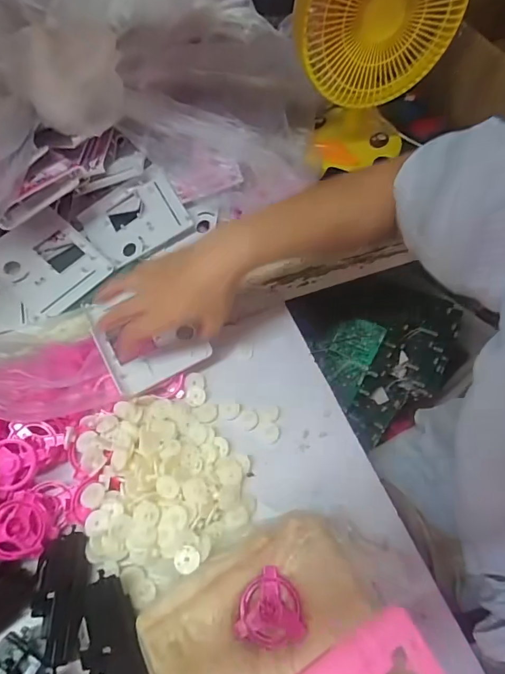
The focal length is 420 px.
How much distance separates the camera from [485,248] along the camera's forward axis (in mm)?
304

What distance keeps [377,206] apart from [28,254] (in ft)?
1.490

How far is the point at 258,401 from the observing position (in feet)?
1.590

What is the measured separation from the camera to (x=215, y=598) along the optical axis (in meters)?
0.361

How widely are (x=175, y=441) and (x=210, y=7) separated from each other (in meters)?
0.639

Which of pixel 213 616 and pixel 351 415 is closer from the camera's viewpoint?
pixel 213 616

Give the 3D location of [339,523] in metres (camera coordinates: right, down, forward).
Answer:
(0.083, 0.179, 0.410)

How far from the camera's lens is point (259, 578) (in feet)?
1.218

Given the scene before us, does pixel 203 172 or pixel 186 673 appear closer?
pixel 186 673

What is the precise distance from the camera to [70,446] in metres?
0.438

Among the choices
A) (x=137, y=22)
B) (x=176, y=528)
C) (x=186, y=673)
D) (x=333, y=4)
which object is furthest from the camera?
(x=137, y=22)

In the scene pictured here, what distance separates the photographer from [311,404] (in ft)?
1.573

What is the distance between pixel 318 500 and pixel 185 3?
27.52 inches

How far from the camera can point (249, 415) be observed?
1.534ft

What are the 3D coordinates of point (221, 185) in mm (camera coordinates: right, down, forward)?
(-43, -211, 580)

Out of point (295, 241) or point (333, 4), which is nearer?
point (295, 241)

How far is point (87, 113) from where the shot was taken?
0.546m

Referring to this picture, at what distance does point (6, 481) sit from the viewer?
40.1 centimetres

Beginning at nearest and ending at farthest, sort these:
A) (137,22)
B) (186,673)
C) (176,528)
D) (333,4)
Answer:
(186,673)
(176,528)
(333,4)
(137,22)

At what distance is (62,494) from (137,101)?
512mm

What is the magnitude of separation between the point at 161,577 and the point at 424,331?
1.923 ft

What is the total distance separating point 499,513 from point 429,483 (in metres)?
0.143

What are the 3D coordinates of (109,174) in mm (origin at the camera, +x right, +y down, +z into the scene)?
(-206, -234, 602)
